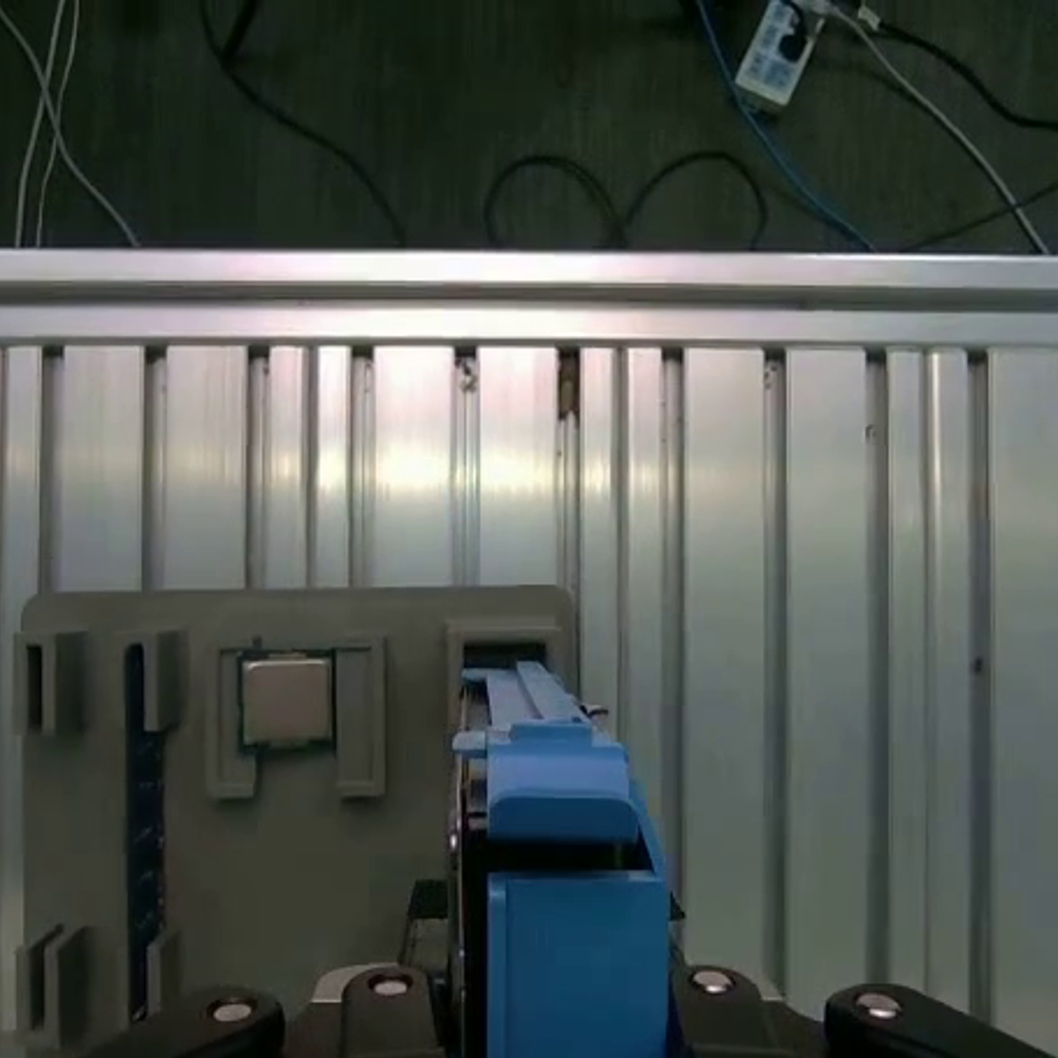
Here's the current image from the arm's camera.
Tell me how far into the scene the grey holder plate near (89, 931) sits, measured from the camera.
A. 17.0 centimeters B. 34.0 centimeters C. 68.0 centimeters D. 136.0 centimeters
B
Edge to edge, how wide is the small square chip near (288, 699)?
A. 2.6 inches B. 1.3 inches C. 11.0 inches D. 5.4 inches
B
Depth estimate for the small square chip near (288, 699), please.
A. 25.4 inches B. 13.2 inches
B
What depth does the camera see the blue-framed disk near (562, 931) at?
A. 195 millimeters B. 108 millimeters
B
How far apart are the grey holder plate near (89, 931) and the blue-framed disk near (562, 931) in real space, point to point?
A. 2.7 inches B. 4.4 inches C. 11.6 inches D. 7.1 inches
C
